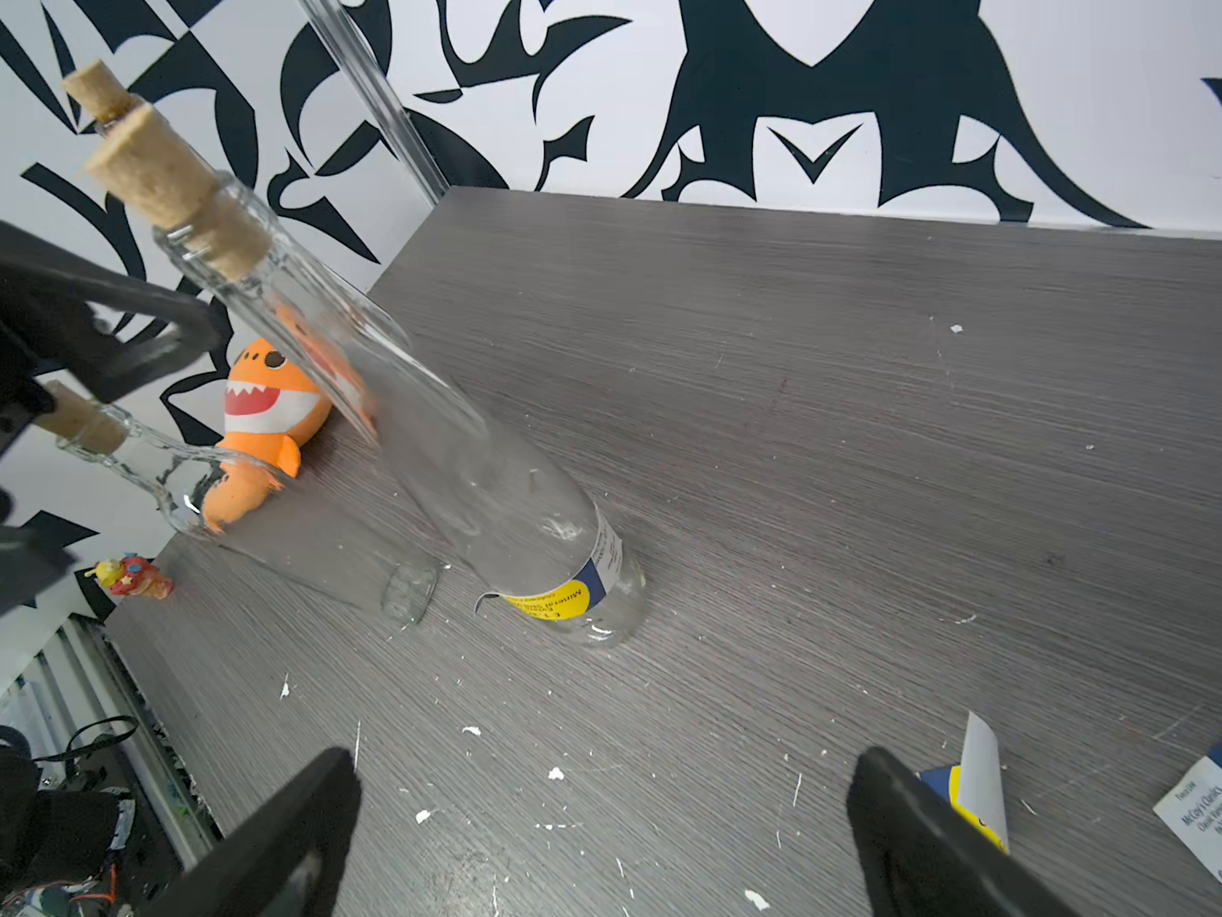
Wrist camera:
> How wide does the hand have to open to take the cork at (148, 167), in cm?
1.9 cm
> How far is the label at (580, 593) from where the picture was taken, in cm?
28.9 cm
